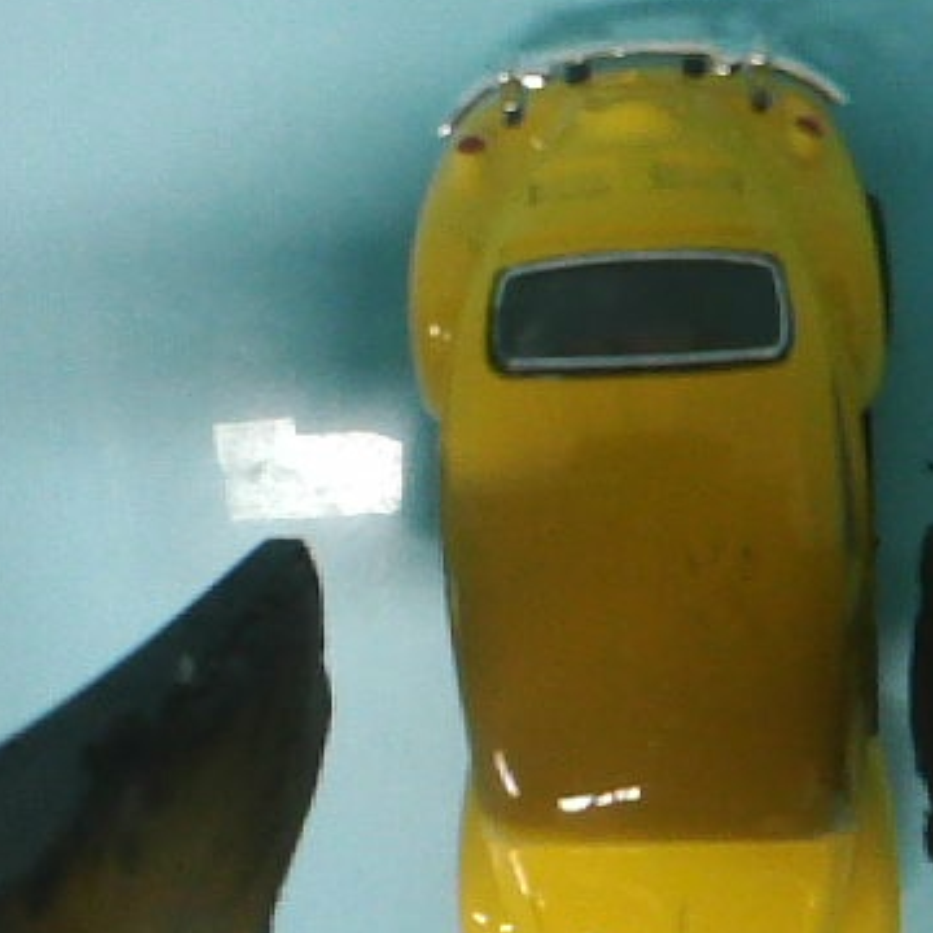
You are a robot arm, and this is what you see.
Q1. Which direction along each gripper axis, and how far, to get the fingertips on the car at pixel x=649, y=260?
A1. 4mm to the right, 39mm up and 4mm forward, relative to the hand.

